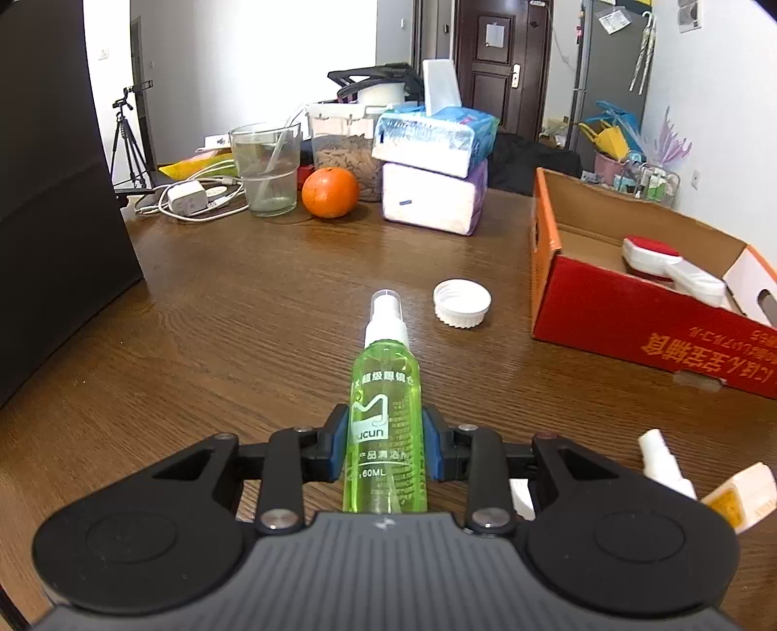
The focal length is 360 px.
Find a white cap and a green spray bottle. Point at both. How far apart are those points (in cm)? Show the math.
White cap: at (462, 303), depth ≈ 25.8 cm
Green spray bottle: at (384, 454), depth ≈ 11.7 cm
Difference across the image ≈ 8.1 cm
Depth difference = 25.8 − 11.7 = 14.1 cm
Distance = √(difference across the image² + depth difference²) = √(8.1² + 14.1²) = 16.3 cm
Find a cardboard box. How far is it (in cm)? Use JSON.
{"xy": [586, 303], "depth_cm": 21.3}
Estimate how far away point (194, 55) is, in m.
2.378
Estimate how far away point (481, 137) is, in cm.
33.1
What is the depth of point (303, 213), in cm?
41.2
